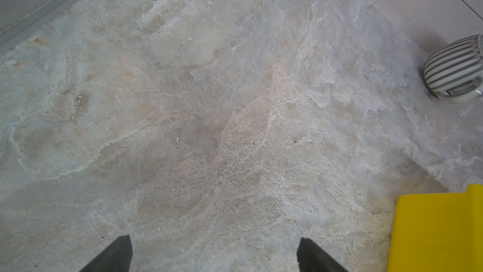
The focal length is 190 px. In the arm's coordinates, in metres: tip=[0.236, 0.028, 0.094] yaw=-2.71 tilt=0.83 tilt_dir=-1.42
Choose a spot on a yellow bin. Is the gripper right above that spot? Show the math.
Yellow bin: pixel (440, 261)
Spot straight below the gripper: (187, 224)
Error right in the image ≈ 0.245 m
Error up in the image ≈ -0.037 m
Image right, in the arm's axes = (cos(yaw), sin(yaw)) = (cos(-2.71), sin(-2.71)) = (-0.908, -0.418)
Image up, in the arm's axes = (-sin(yaw), cos(yaw)) = (0.418, -0.908)
Move = error right · image right + error up · image up = 0.245 · (-0.908, -0.418) + (-0.037) · (0.418, -0.908) = (-0.238, -0.069) m
Target = tip + move = (0.236, 0.028) + (-0.238, -0.069) = (-0.002, -0.041) m
Length of the move = √((-0.238)² + (-0.069)²) = 0.248 m
Lined up (within 0.02 m)? 0.248 ≥ 0.02, so no
